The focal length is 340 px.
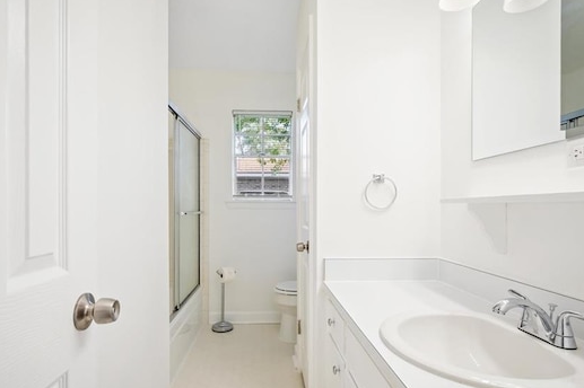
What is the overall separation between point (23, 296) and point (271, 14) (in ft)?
8.02

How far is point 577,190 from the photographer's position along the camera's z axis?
92 centimetres

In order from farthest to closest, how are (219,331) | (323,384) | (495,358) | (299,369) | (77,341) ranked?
(219,331) > (299,369) > (323,384) > (495,358) > (77,341)

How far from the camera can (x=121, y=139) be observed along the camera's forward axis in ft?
3.52

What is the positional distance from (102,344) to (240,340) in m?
2.06

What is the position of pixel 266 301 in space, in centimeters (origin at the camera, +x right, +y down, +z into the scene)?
(-26, 107, 326)

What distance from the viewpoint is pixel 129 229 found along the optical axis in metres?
1.12

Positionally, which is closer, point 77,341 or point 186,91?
point 77,341

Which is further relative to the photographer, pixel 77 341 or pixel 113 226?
pixel 113 226

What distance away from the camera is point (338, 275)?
4.91 feet

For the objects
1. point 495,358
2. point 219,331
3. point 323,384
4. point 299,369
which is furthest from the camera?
point 219,331

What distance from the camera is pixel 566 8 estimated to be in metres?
1.00

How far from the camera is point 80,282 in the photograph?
0.63 metres

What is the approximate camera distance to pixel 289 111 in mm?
3391

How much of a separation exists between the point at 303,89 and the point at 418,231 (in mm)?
1130

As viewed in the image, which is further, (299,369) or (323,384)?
(299,369)

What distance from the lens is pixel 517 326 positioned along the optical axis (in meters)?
0.93

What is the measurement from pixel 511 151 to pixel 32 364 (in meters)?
1.37

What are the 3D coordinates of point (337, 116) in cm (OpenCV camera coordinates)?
(20, -35, 155)

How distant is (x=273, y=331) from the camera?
9.96ft

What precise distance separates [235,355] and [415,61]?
228 cm

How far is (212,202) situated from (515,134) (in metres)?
2.60

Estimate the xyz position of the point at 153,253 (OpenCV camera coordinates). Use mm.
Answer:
(-573, 245, 1347)
